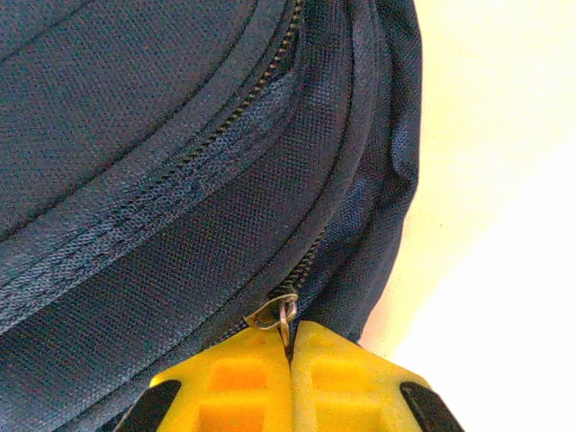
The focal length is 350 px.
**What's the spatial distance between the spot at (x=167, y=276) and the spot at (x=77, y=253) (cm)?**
Roughly 2.0 cm in a straight line.

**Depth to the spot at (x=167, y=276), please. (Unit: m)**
Somewhere near 0.083 m.

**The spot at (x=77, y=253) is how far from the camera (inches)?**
I'd say 3.0 in.

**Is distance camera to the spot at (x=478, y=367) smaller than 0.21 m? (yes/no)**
yes

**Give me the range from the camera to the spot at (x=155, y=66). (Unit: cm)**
Maybe 7.6 cm.

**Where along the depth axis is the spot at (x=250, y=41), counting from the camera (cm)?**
Its depth is about 7.9 cm.

